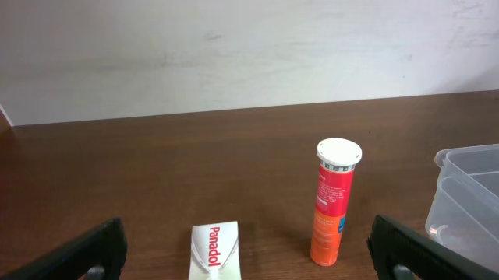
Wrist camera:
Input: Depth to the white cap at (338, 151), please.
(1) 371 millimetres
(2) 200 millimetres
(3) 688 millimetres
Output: 2
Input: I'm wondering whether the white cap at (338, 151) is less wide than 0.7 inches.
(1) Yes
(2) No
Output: 2
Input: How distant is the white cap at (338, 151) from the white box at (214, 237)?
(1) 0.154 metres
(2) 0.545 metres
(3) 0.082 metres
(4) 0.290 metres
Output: 1
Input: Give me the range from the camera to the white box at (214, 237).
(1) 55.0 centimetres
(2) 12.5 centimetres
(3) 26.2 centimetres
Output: 3
